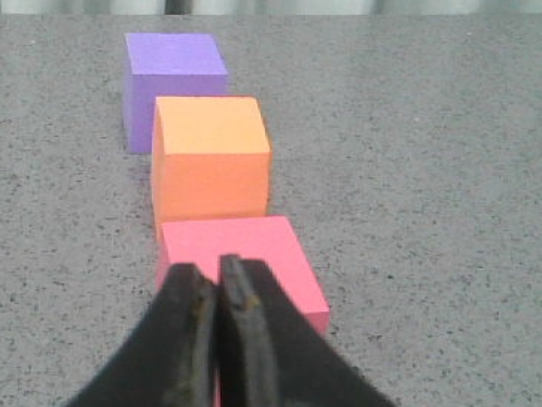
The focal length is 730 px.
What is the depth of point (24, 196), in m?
0.431
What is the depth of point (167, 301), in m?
0.104
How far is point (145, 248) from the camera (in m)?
0.403
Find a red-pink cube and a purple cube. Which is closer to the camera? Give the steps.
Red-pink cube: pixel (267, 239), depth ≈ 32.5 cm
Purple cube: pixel (169, 64), depth ≈ 46.3 cm
Depths: 32.5 < 46.3
Closer to the camera: red-pink cube
